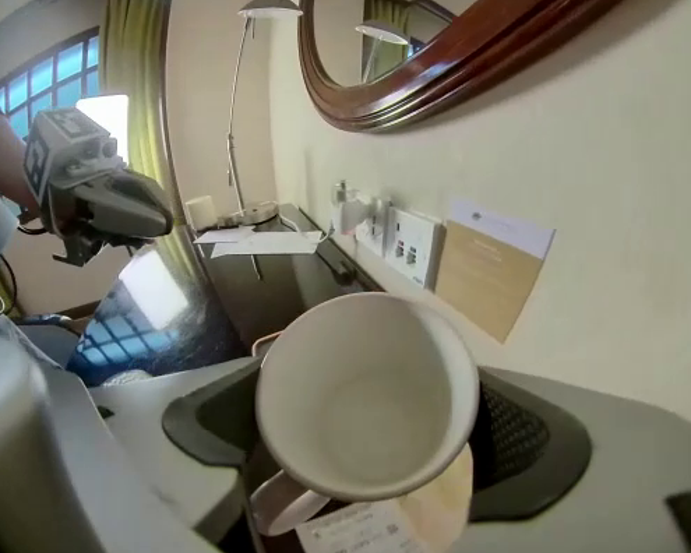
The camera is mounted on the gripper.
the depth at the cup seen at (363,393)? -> 10.4 cm, roughly.
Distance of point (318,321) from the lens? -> 10.9 cm or so.
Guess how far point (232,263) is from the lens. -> 43.0 cm or so.
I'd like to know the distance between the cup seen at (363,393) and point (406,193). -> It comes to 22.4 cm.
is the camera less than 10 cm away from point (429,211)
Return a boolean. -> False
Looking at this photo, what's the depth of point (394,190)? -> I'd say 26.2 cm.
